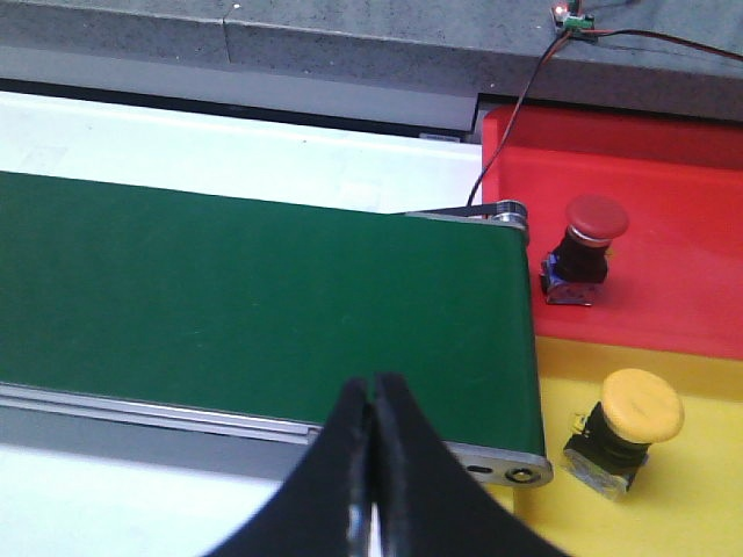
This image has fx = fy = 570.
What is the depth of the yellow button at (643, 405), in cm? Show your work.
True size ≈ 3.7 cm
Endpoints: (601, 405), (682, 405)
Size in the image = 682 - 601 = 81 px
Depth = focal length × true size / size in the image = 570 × 3.7 / 81 = 26.0 cm
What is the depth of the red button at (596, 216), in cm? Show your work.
True size ≈ 3.7 cm
Endpoints: (567, 216), (627, 216)
Size in the image = 627 - 567 = 60 px
Depth = focal length × true size / size in the image = 570 × 3.7 / 60 = 35.1 cm
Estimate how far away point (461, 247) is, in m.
0.347
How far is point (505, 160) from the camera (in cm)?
51.9
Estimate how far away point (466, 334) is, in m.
0.305
